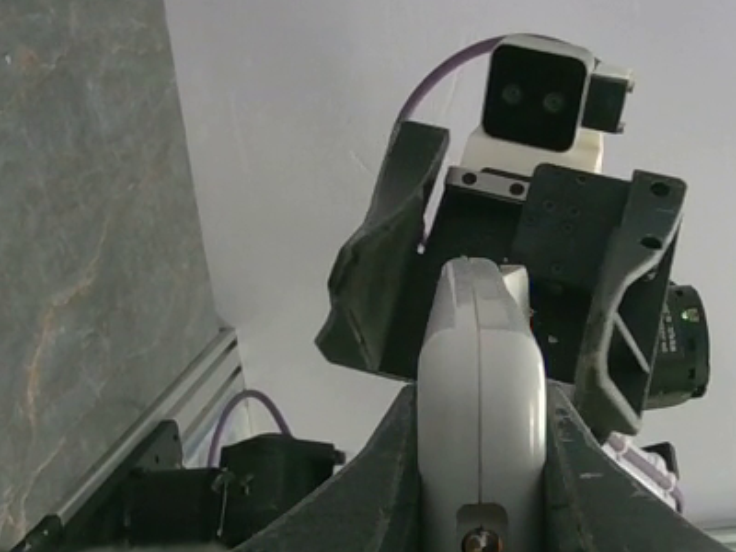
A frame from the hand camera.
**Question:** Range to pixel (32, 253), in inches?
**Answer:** 20in.

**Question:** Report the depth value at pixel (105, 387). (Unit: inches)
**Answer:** 23in.

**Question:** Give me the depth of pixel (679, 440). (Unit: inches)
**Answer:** 34in.

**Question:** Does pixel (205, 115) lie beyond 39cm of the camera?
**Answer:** Yes.

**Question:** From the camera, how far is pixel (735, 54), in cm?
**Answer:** 75cm.

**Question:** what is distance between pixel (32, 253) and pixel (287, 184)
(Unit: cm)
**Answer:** 35cm.

